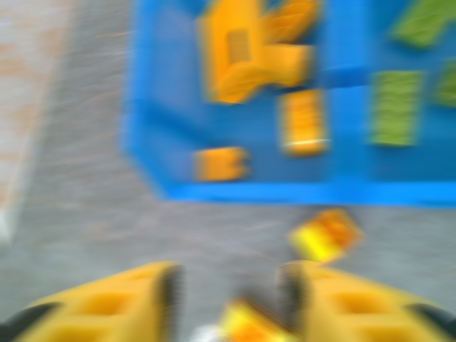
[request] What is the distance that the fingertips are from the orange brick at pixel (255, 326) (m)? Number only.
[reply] 0.178
